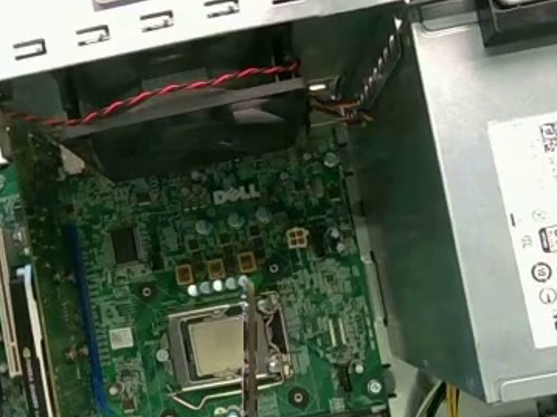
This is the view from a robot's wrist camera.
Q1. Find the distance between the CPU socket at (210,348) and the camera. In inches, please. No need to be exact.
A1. 13 inches

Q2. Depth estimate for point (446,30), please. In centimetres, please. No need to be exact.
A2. 23 centimetres

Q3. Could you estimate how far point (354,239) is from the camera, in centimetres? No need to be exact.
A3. 36 centimetres

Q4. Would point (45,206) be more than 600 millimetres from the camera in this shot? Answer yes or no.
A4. No

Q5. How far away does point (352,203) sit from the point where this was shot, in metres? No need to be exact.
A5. 0.37 metres

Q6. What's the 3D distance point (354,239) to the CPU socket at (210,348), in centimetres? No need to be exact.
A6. 10 centimetres

